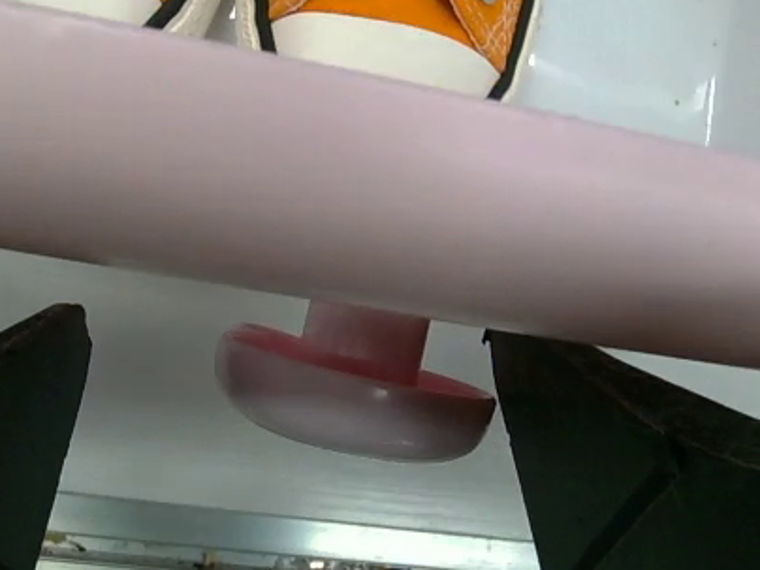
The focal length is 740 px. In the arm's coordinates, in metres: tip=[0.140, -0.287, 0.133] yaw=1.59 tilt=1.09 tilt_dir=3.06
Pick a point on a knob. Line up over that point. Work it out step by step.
Knob: at (358, 395)
Going straight down, the gripper lands at: (288, 322)
Gap right in the picture: about 0.008 m
Gap up in the picture: about -0.015 m
Picture right, in the arm's axes = (cos(yaw), sin(yaw)) = (cos(1.59), sin(1.59)) = (-0.019, 1.000)
Picture up, in the arm's axes = (-sin(yaw), cos(yaw)) = (-1.000, -0.019)
Move = gap right * picture right + gap up * picture up = 0.008 * (-0.019, 1.000) + (-0.015) * (-1.000, -0.019) = (0.015, 0.008) m
New position = tip + move = (0.140, -0.287) + (0.015, 0.008) = (0.155, -0.279) m
Distance to move = sqrt(0.015^2 + 0.008^2) = 0.017 m
Lined up already (within 0.02 m)? 0.017 < 0.02, so yes
